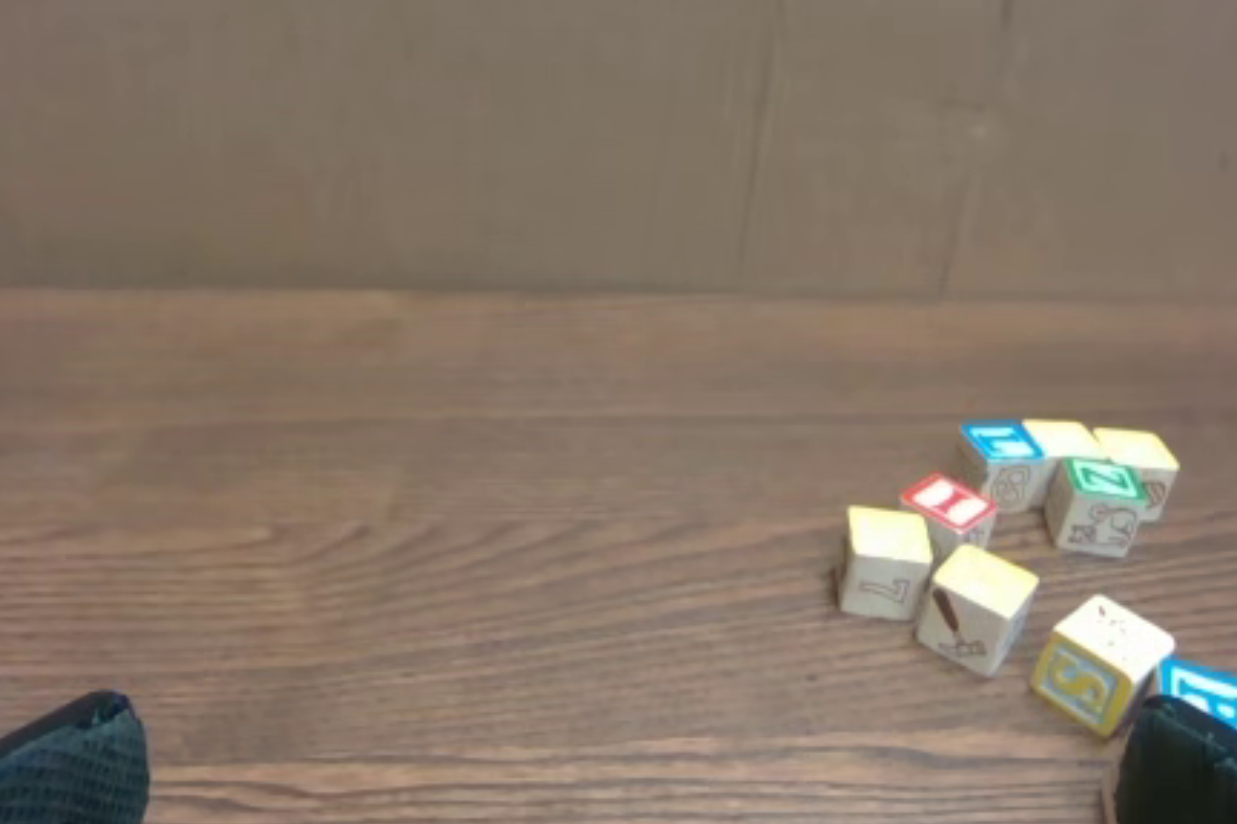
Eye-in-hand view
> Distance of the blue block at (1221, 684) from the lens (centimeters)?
29.8 cm.
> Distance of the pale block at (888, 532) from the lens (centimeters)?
35.8 cm.
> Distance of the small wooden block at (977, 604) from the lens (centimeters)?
32.6 cm.
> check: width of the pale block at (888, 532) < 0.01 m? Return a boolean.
False
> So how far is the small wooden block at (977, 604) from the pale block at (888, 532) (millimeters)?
44 mm.
